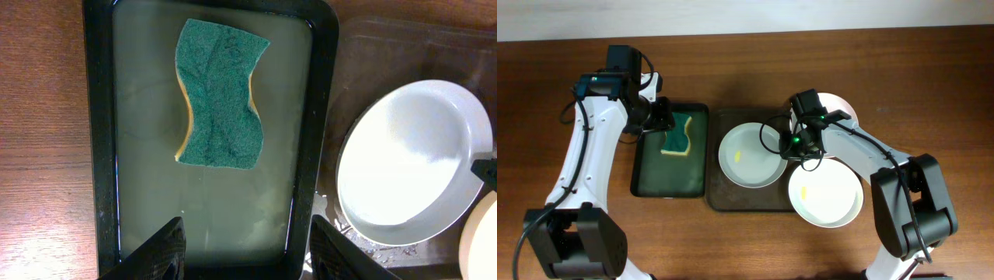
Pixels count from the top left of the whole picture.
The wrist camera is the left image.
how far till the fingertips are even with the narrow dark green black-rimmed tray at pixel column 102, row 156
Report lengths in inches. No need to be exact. 4 inches
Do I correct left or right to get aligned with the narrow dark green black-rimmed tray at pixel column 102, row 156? left
